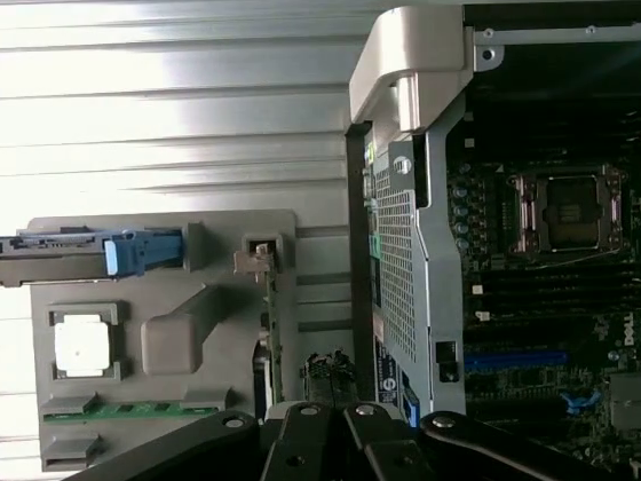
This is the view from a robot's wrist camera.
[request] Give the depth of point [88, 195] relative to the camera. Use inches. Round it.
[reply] Roughly 14 in.
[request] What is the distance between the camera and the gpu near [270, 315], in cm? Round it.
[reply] Its depth is about 29 cm.
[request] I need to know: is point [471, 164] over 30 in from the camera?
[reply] nope
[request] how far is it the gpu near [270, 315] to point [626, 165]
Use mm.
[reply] They're about 313 mm apart.
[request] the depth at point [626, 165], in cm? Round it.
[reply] Its depth is about 37 cm.
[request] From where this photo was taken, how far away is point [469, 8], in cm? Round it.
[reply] Roughly 21 cm.
